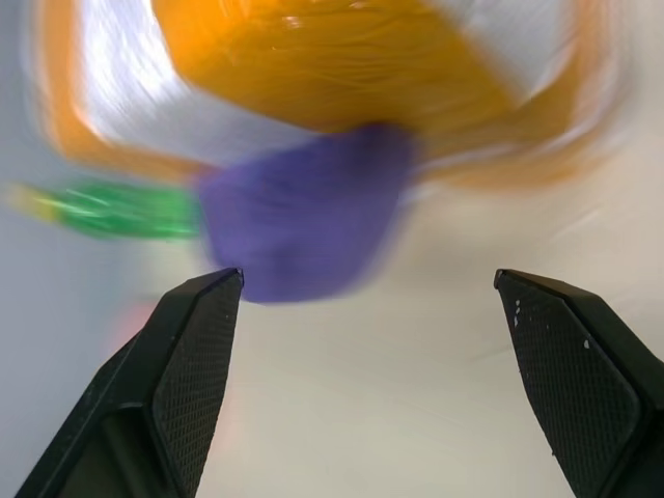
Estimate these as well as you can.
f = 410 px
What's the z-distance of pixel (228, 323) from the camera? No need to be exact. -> I'd estimate 92 mm.
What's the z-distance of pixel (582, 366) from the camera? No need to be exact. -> I'd estimate 70 mm.
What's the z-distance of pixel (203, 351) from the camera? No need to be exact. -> I'd estimate 76 mm.
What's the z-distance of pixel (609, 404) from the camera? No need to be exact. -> I'd estimate 63 mm.
